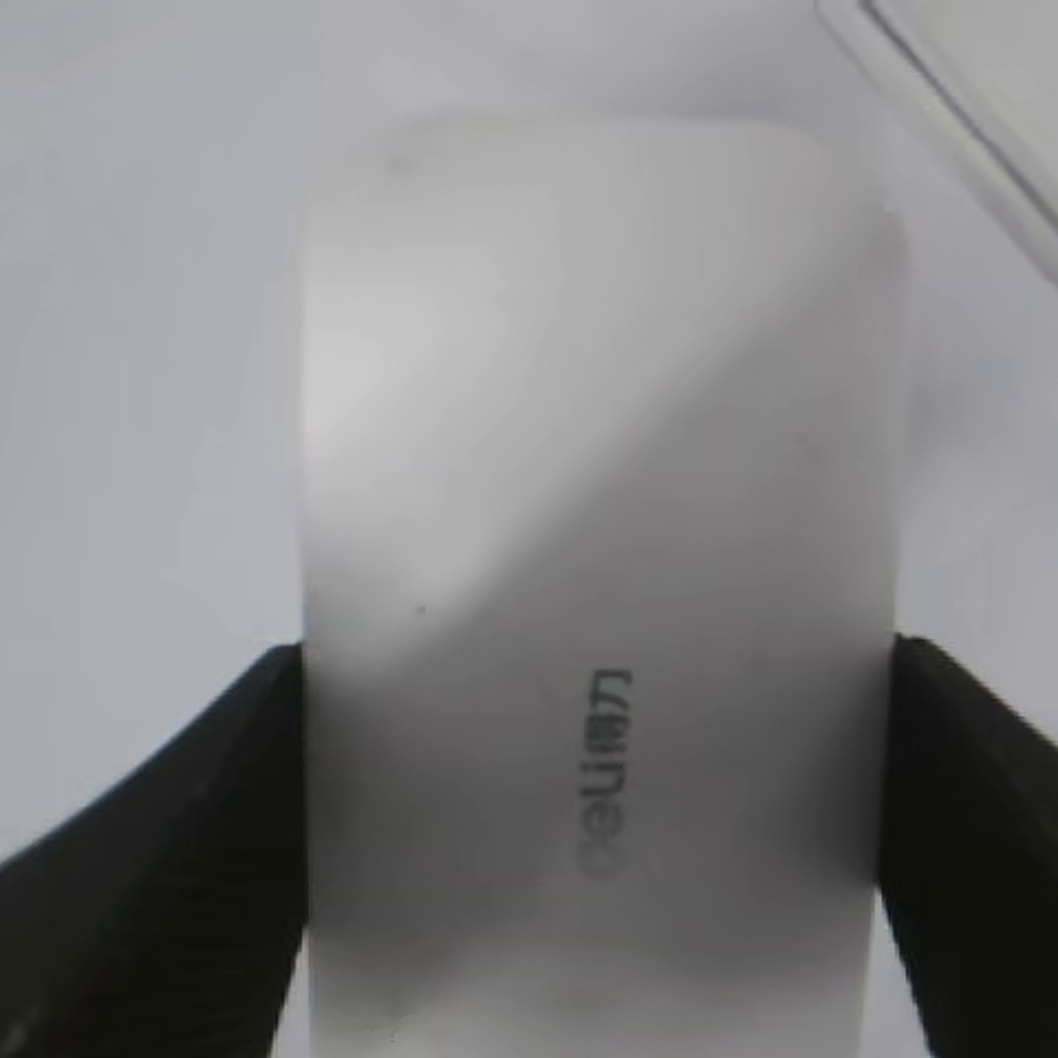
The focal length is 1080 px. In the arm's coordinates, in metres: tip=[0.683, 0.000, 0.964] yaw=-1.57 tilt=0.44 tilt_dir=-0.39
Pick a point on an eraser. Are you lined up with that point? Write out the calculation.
Eraser: at (596, 660)
Going straight down, the gripper lands at: (596, 715)
Gap right in the picture ≈ -0.004 m
Gap up in the picture ≈ 0.010 m
Picture right, in the arm's axes = (cos(yaw), sin(yaw)) = (cos(-1.57), sin(-1.57)) = (0.001, -1.000)
Picture up, in the arm's axes = (-sin(yaw), cos(yaw)) = (1.000, 0.001)
Move = gap right × picture right + gap up × picture up = -0.004 × (0.001, -1.000) + 0.010 × (1.000, 0.001) = (0.010, 0.004) m
New position = tip + move = (0.683, 0.000) + (0.010, 0.004) = (0.693, 0.004) m
Distance to move = √(0.010² + 0.004²) = 0.011 m
Lined up (within 0.02 m)? 0.011 < 0.02, so yes
